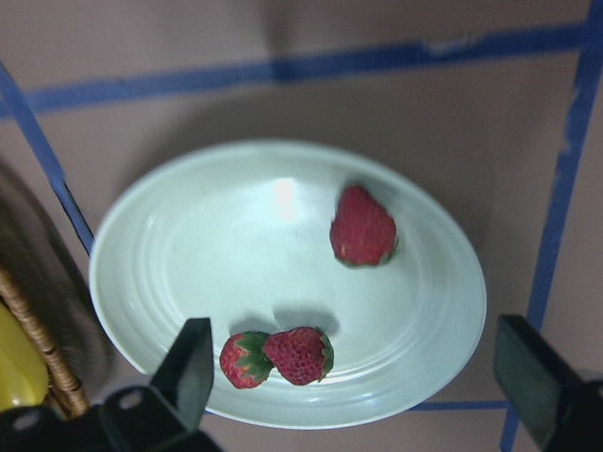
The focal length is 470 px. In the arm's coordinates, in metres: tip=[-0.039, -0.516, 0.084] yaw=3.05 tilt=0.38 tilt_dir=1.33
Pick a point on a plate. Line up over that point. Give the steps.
Plate: at (217, 236)
Where the gripper would land: (354, 240)
Gap right in the image: about -0.066 m
Gap up in the image: about -0.015 m
Image right, in the arm's axes = (cos(yaw), sin(yaw)) = (cos(3.05), sin(3.05)) = (-0.996, 0.091)
Image up, in the arm's axes = (-sin(yaw), cos(yaw)) = (-0.091, -0.996)
Move = gap right * image right + gap up * image up = -0.066 * (-0.996, 0.091) + (-0.015) * (-0.091, -0.996) = (0.067, 0.009) m
Target = tip + move = (-0.039, -0.516) + (0.067, 0.009) = (0.028, -0.507) m
Distance to move = sqrt(0.067^2 + 0.009^2) = 0.068 m
Lined up already (within 0.02 m)? 0.068 >= 0.02, so no
